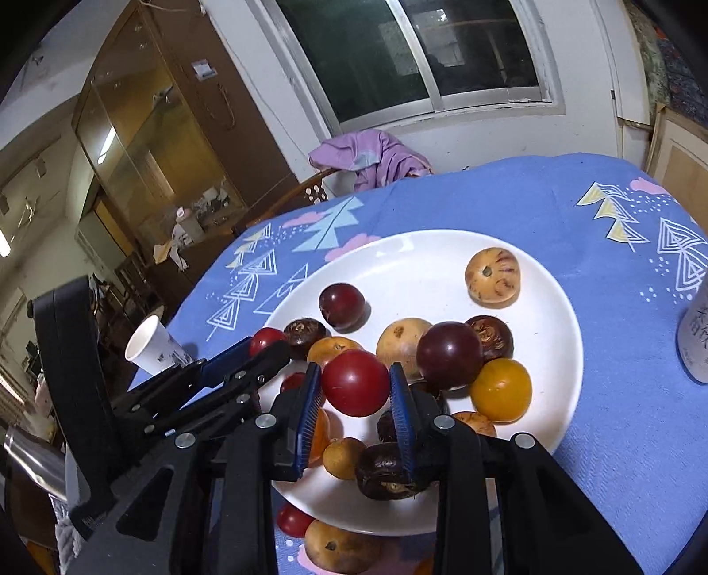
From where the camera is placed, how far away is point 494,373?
0.433ft

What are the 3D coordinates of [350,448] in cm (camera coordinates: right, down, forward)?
(-0.3, 8.6, 14.3)

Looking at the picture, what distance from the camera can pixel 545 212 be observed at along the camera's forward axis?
25.7cm

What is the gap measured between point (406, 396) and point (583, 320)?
178mm

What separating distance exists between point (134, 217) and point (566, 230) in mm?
2165

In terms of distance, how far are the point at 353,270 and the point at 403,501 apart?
0.219 meters

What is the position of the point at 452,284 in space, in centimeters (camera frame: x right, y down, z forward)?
(8.7, -1.6, 23.6)

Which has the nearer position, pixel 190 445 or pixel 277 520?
pixel 190 445

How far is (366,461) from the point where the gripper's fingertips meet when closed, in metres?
0.046

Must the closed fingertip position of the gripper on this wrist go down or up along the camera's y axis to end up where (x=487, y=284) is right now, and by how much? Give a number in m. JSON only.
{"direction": "up", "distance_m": 0.050}

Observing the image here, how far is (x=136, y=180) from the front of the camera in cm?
113.2

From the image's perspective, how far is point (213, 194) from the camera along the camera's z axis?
1446mm

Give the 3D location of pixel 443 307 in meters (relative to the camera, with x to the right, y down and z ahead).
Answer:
(0.075, 0.005, 0.225)

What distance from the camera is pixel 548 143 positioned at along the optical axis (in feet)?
2.684

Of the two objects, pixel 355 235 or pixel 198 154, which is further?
pixel 198 154

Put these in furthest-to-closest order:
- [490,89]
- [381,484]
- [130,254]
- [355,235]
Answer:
[130,254] > [490,89] > [355,235] > [381,484]

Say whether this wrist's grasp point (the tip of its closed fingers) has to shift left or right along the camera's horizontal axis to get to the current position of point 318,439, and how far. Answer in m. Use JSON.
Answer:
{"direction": "left", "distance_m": 0.024}

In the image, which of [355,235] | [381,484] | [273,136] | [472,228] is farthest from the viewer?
[273,136]

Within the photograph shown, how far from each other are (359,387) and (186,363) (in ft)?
1.003

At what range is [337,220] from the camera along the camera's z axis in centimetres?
42.5

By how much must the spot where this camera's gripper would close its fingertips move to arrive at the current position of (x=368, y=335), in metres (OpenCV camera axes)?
(0.010, -0.007, 0.106)

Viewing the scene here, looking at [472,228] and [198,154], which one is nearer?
[472,228]

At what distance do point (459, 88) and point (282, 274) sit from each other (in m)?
1.205

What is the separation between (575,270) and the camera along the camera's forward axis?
0.632ft

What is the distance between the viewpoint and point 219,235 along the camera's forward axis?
1.006 m

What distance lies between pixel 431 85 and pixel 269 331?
4.239 ft

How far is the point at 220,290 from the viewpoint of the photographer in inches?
17.51
